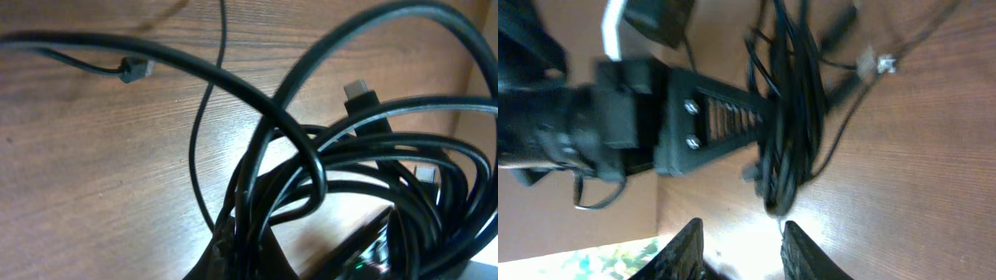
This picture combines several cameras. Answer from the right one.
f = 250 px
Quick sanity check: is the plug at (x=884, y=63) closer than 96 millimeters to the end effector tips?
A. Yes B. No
B. No
